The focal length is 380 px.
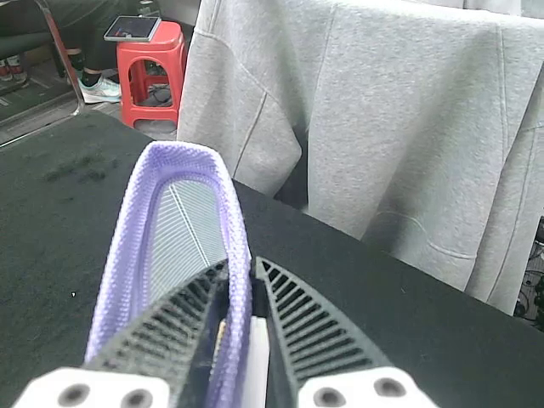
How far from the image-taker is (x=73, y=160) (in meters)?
0.64

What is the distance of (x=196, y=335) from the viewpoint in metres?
0.10

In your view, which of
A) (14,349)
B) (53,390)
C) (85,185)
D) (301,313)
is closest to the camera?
(53,390)

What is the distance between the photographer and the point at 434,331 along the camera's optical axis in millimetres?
445

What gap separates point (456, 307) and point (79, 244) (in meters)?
0.49

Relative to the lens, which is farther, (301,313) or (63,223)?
(63,223)

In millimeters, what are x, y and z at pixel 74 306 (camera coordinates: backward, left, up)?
(-456, 242, -121)

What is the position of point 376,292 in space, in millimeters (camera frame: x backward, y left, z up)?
(-479, -122, -111)

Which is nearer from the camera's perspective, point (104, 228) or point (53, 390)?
point (53, 390)

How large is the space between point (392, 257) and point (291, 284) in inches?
16.80

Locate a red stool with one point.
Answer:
(149, 72)

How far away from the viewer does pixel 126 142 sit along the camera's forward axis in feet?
2.22

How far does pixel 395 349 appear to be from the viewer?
1.406 feet

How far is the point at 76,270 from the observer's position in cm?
48.9

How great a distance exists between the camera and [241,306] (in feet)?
0.41

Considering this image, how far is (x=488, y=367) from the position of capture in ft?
1.37

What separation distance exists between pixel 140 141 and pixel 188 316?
2.070 ft

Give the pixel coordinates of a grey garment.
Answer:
[382, 110]

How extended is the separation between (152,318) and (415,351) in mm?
398
